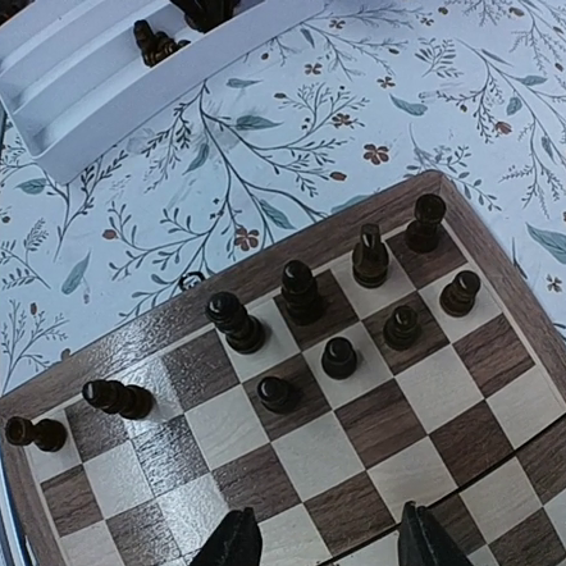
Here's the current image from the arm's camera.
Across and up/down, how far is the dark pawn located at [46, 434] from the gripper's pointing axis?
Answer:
In gripper coordinates, pointing the fingers straight at the dark pawn located at [46, 434] calls for a shift of 13.3 cm to the left and 4.4 cm down.
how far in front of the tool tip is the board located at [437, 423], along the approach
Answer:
About 7.9 cm along the axis.
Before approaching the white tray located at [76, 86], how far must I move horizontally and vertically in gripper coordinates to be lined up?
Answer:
Move 19.7 cm to the left and 12.5 cm up.
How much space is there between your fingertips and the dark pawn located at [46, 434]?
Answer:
Roughly 15.7 cm.
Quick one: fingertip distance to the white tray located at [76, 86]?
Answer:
Distance is 35.6 cm.
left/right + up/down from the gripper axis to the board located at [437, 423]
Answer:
The sideways and vertical offset from the gripper's axis to the board located at [437, 423] is 4.9 cm to the right and 3.6 cm down.
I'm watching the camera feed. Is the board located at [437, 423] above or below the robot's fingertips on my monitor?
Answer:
The board located at [437, 423] appears above the robot's fingertips in the photo.
